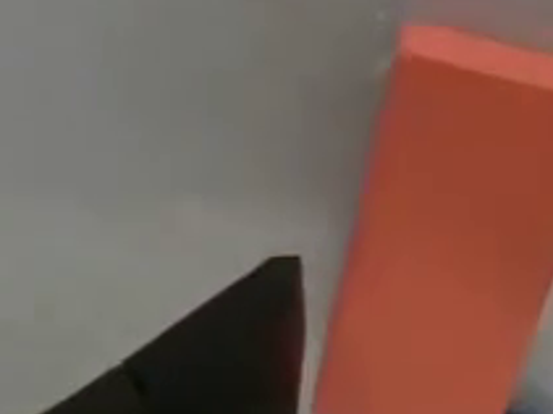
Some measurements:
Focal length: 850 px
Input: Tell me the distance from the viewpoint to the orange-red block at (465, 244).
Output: 11.9 cm
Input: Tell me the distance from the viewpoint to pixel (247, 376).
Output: 7.9 cm
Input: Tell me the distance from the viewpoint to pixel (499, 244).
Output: 11.8 cm
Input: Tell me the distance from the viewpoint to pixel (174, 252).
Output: 14.9 cm
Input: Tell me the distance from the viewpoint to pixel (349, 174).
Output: 13.6 cm
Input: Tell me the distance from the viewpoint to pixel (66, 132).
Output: 14.3 cm
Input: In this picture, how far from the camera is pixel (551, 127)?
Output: 10.8 cm
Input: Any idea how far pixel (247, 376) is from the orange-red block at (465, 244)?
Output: 5.0 cm
